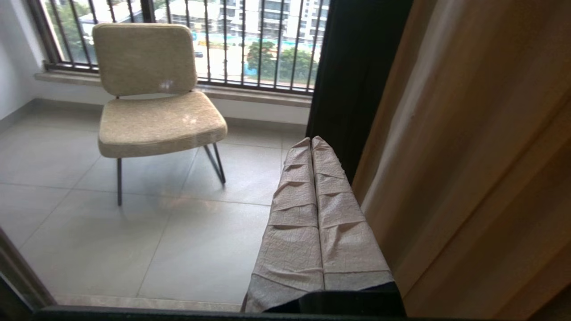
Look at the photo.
pixel (342,150) camera distance:
622 mm
measured depth of pixel (371,45):
494 mm
pixel (359,45) vs pixel (343,117) nearer:
pixel (359,45)
depth at pixel (46,288):
1093 mm
pixel (144,262) observed depth:
1324 mm
camera-to-pixel (160,98) distance:
1725 mm
3D dist pixel (144,262) to pixel (46,288):
345 mm
